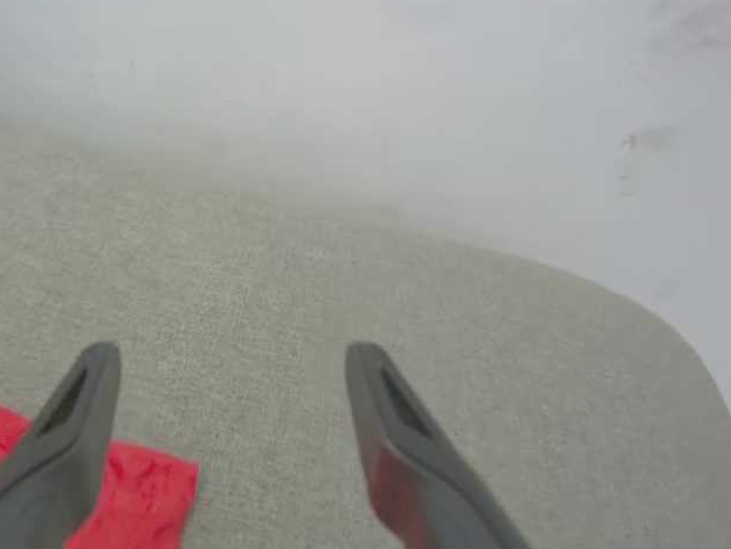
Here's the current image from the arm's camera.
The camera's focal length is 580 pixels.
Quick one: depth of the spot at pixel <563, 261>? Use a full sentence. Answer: The distance from the camera to the spot at pixel <563, 261> is 61.6 centimeters.
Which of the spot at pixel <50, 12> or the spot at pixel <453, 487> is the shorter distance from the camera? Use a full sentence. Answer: Between the spot at pixel <50, 12> and the spot at pixel <453, 487>, the one more in the foreground is the spot at pixel <453, 487>.
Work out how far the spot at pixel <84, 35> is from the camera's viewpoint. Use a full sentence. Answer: The estimated depth of the spot at pixel <84, 35> from the camera is 47.0 centimeters.
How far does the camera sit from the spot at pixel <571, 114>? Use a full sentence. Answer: The spot at pixel <571, 114> appears at a camera distance of 51.5 centimeters.
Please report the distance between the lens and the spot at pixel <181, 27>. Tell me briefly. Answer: The spot at pixel <181, 27> sits 46.7 centimeters from the camera.
